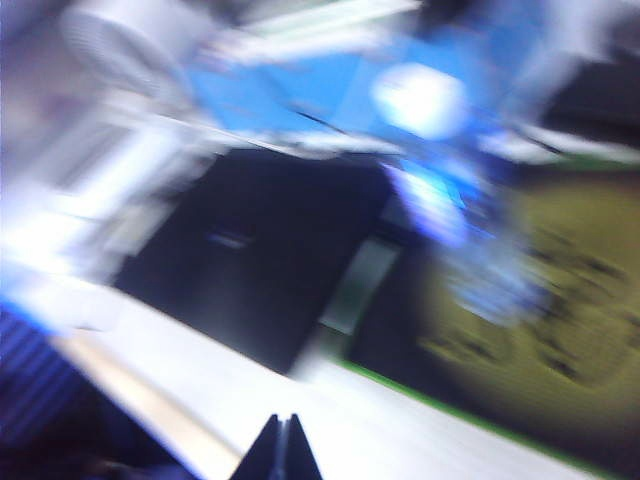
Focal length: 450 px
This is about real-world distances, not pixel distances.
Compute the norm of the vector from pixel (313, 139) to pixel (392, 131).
Pixel (313, 139) and pixel (392, 131) sit about 5.1 inches from each other.
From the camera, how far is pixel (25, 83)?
Pixel (25, 83) sits 33.1 inches from the camera.
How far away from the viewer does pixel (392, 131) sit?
Pixel (392, 131) sits 21.4 inches from the camera.
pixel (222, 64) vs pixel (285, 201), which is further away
Between pixel (222, 64) and pixel (285, 201), the more distant from the lens is pixel (222, 64).
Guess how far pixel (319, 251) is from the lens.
Along the camera's viewing axis, pixel (319, 251) is 17.6 inches out.
